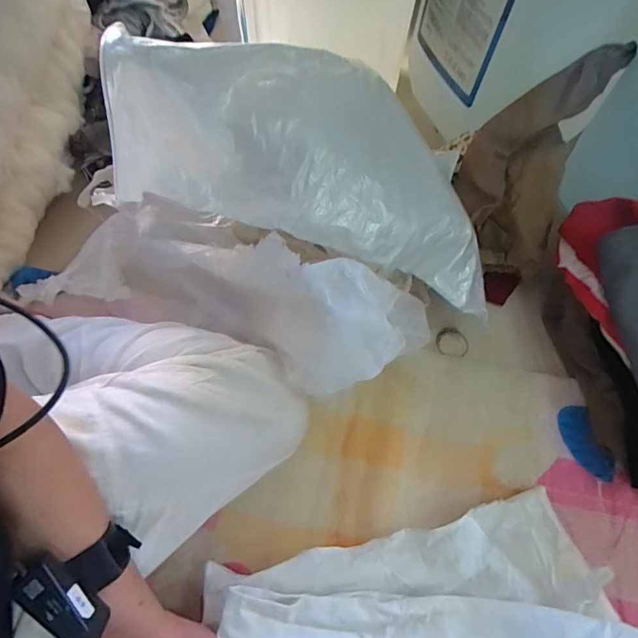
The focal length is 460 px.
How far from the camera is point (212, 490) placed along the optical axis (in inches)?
17.64

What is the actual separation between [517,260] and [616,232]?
0.395 feet

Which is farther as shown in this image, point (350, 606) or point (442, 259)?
point (442, 259)

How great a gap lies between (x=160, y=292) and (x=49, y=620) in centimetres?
40.5

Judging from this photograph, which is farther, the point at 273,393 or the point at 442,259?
the point at 442,259

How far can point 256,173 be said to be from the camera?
48.8cm

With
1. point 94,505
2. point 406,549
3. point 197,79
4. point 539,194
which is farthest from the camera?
point 539,194

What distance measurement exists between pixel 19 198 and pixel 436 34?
0.660 m

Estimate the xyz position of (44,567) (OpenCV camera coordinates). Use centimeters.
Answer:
(-19.1, 17.3, 31.1)

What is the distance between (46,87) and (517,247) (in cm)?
70.9

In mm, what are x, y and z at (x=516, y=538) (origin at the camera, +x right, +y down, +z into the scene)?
(209, 235, 505)

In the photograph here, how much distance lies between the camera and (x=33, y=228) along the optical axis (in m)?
0.668

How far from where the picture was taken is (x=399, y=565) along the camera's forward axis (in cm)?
48.9

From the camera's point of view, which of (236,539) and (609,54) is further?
(609,54)

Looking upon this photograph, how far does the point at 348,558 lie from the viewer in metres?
0.487

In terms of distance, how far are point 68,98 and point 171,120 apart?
1.200 ft

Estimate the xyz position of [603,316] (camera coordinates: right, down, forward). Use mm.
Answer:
(341, -4, 574)

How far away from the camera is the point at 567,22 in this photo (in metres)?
0.561

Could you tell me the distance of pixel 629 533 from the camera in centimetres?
54.5

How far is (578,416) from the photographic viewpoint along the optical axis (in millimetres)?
601

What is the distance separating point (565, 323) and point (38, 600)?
0.643 m

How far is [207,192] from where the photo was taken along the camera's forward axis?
494 millimetres

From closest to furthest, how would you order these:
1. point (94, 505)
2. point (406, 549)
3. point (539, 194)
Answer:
1. point (94, 505)
2. point (406, 549)
3. point (539, 194)
